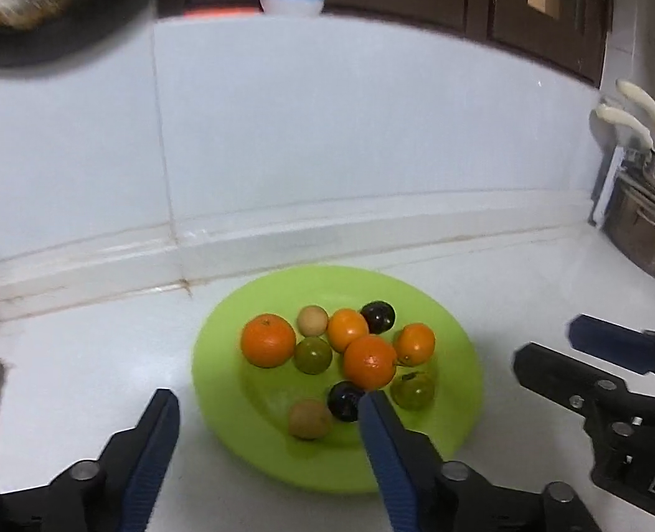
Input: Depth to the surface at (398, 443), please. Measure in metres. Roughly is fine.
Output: 0.09 m.
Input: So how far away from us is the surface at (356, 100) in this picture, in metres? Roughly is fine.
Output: 0.34 m.
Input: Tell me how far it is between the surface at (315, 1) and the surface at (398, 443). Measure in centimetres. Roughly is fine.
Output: 34 cm.
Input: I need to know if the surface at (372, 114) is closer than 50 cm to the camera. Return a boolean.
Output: True
